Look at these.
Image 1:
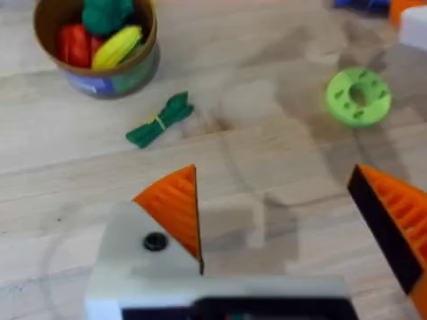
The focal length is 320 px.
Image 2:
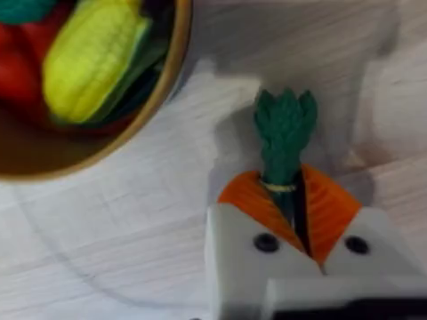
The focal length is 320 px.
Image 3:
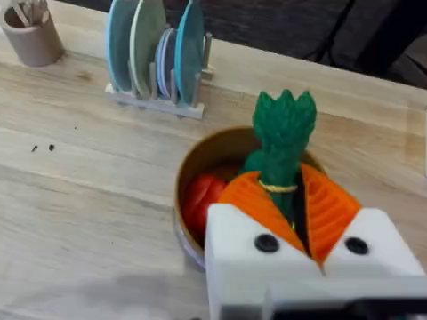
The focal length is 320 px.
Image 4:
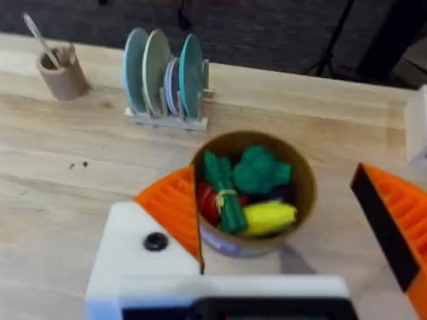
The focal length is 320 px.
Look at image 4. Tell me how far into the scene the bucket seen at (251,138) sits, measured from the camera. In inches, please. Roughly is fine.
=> around 15 inches
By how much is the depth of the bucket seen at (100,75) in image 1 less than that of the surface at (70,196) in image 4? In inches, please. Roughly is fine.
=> 3 inches
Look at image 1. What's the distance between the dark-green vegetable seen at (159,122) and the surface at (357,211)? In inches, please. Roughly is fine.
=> around 11 inches
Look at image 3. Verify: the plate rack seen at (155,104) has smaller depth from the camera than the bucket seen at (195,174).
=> nope
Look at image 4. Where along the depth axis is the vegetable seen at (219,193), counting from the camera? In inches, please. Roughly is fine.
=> around 14 inches
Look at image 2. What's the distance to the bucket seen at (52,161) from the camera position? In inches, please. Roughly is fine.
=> around 5 inches
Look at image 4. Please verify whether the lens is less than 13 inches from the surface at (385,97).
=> nope
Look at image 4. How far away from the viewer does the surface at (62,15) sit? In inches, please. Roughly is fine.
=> around 77 inches
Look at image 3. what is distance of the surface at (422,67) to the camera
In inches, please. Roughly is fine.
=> around 63 inches
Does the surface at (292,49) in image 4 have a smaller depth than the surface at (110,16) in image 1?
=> nope
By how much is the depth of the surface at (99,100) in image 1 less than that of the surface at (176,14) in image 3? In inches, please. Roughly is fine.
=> 51 inches
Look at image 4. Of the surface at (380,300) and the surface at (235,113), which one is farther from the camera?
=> the surface at (235,113)
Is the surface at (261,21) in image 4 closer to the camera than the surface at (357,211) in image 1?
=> nope
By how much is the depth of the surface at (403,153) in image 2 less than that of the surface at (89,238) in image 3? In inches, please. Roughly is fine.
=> 5 inches
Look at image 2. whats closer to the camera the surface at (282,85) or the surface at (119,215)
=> the surface at (282,85)
